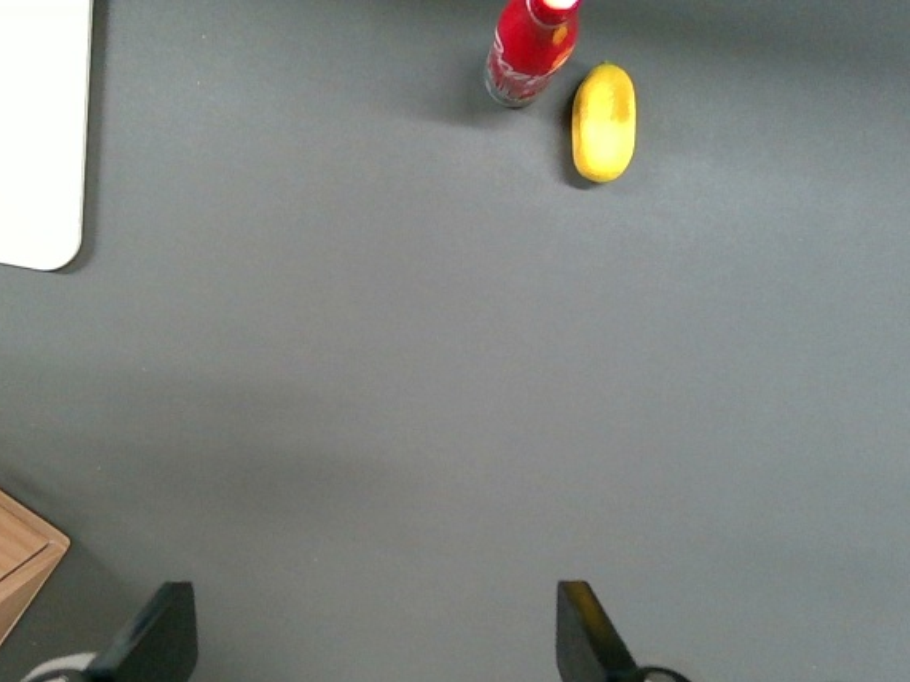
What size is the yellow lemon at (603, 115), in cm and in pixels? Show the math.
Actual span ≈ 8.8 cm
Edge pixels: (603, 64), (603, 182)
Span in the image = 182 - 64 = 118 px
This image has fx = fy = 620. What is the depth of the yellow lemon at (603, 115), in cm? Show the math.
Distance from the camera = focal length * actual span / span in the image = 620 * 8.8 / 118 = 46.2 cm
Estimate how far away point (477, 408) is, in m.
0.562
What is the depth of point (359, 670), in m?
0.627
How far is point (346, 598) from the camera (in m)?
0.609
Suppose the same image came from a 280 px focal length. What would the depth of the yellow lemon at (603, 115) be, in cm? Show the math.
Distance from the camera = focal length * actual span / span in the image = 280 * 8.8 / 118 = 20.9 cm
